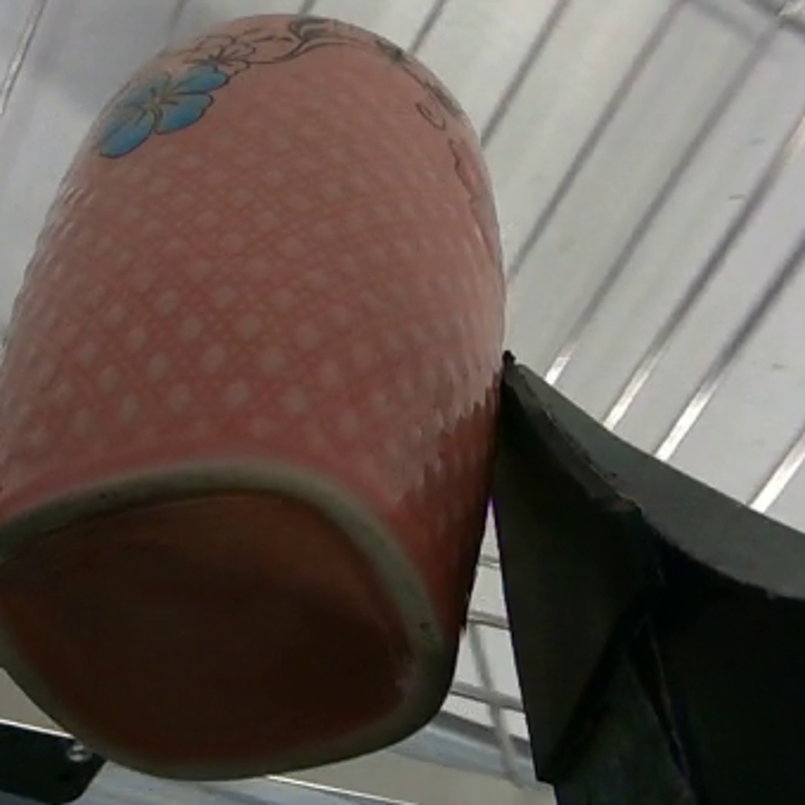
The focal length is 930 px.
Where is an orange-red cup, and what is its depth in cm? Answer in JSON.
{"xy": [235, 467], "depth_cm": 8.7}
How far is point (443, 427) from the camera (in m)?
0.103
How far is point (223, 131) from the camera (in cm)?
12.0
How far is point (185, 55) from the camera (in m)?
0.141
